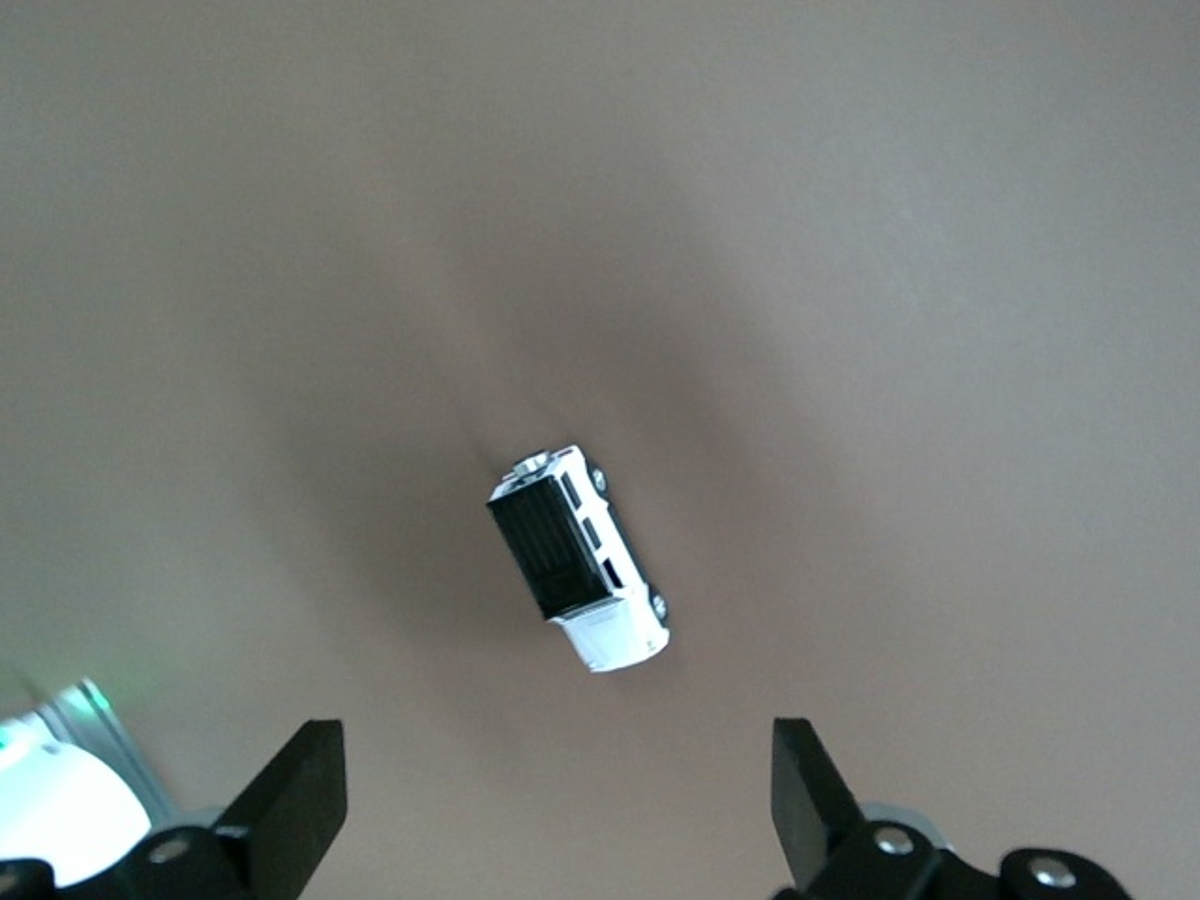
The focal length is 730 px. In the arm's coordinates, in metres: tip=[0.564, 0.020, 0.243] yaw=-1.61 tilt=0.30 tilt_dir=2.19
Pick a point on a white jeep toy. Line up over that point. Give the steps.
White jeep toy: pixel (552, 510)
Going straight down, the gripper lands at: (696, 452)
Gap right in the image ≈ -0.066 m
Gap up in the image ≈ -0.021 m
Image right, in the arm's axes = (cos(yaw), sin(yaw)) = (cos(-1.61), sin(-1.61)) = (-0.039, -0.999)
Image up, in the arm's axes = (-sin(yaw), cos(yaw)) = (0.999, -0.039)
Move = gap right × image right + gap up × image up = -0.066 × (-0.039, -0.999) + (-0.021) × (0.999, -0.039) = (-0.018, 0.067) m
Target = tip + move = (0.564, 0.020) + (-0.018, 0.067) = (0.546, 0.087) m
Length of the move = √((-0.018)² + 0.067²) = 0.069 m
Lined up before moving (within 0.02 m)? 0.069 ≥ 0.02, so no
